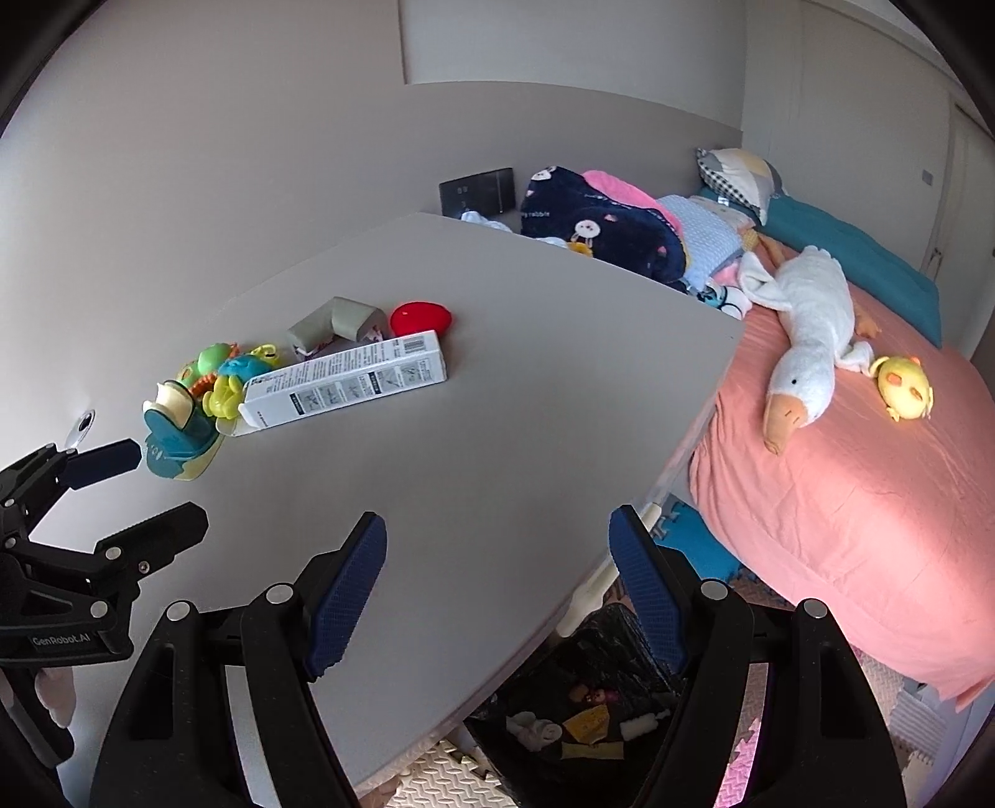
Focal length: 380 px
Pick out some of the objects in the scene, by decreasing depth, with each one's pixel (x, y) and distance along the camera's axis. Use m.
- checkered pillow: [738, 175]; 1.167 m
- light blue pillow: [710, 243]; 0.752 m
- navy blue blanket: [558, 202]; 0.573 m
- red plastic toy: [413, 317]; 0.273 m
- white cardboard box: [364, 372]; 0.232 m
- teal plastic toy: [181, 441]; 0.207 m

